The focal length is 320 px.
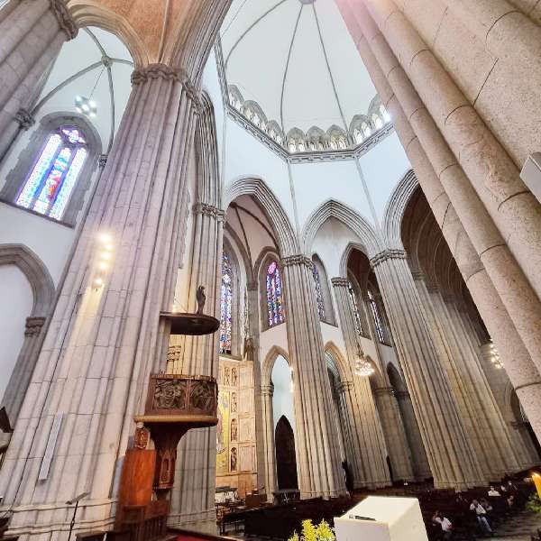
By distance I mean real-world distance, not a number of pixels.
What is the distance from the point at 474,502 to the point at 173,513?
5.95 meters

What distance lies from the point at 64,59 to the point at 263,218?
10.5 metres

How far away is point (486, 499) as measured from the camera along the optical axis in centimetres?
727

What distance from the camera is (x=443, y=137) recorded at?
8.02 feet

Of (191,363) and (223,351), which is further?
(223,351)

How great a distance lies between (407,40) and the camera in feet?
8.73

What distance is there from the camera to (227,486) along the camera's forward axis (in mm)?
13148

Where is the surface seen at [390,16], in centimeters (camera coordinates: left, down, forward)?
(-108, -228, 290)

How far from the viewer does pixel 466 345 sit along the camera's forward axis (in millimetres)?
15188

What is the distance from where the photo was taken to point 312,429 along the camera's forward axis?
35.4ft

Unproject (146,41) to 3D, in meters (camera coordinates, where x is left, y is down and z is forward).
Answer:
(3.34, -6.18, 8.70)

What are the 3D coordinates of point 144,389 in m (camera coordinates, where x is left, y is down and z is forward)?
(1.74, 1.65, 4.46)

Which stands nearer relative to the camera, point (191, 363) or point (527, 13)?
point (527, 13)

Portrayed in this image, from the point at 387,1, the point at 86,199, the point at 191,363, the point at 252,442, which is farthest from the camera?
the point at 252,442

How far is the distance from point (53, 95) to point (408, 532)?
51.9 feet

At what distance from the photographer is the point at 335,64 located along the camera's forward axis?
19.3 metres

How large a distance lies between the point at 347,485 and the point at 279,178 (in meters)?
15.3

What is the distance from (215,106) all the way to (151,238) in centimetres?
908

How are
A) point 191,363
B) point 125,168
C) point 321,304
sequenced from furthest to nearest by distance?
point 321,304, point 191,363, point 125,168

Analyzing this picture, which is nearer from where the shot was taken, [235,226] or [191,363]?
[191,363]

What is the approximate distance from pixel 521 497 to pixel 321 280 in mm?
11380

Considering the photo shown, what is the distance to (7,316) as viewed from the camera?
8883 mm

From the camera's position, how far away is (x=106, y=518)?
350cm
